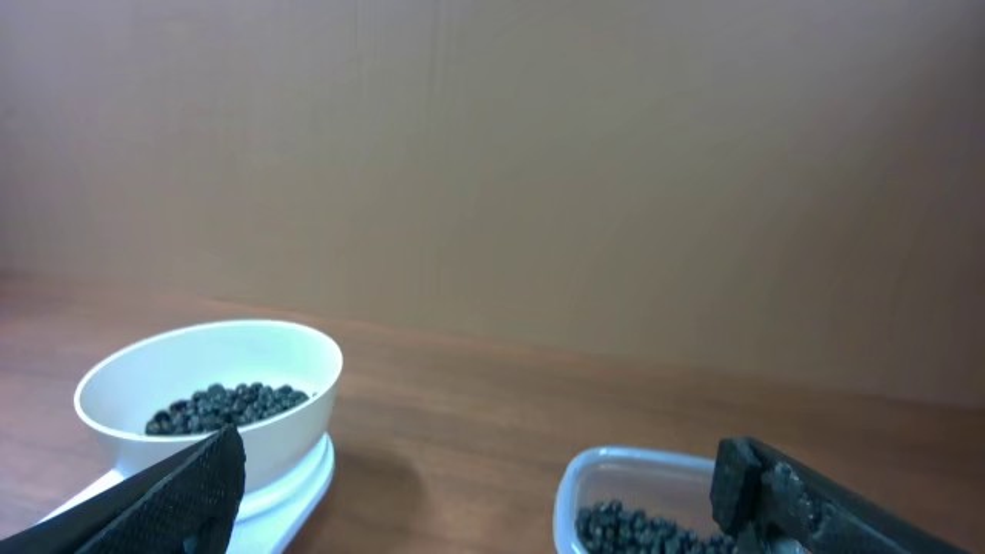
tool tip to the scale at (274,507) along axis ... 0.167 metres.
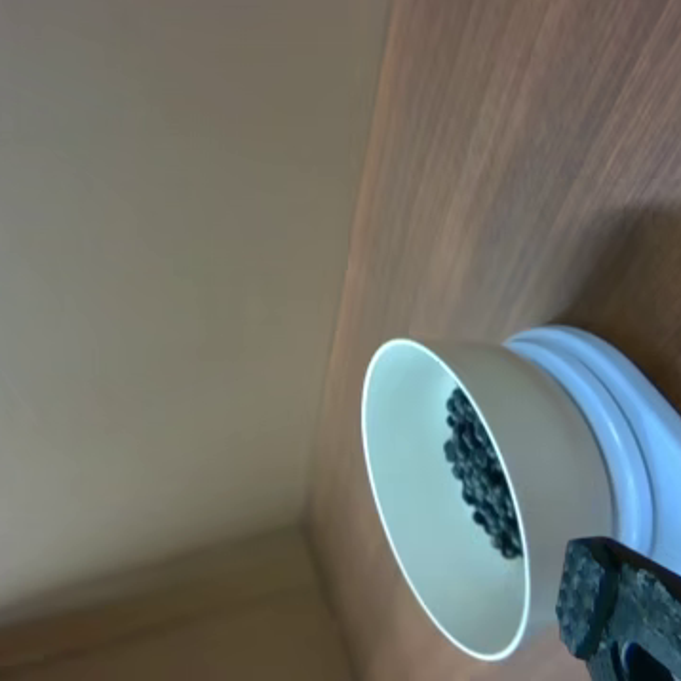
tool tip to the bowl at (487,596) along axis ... 0.187 metres.
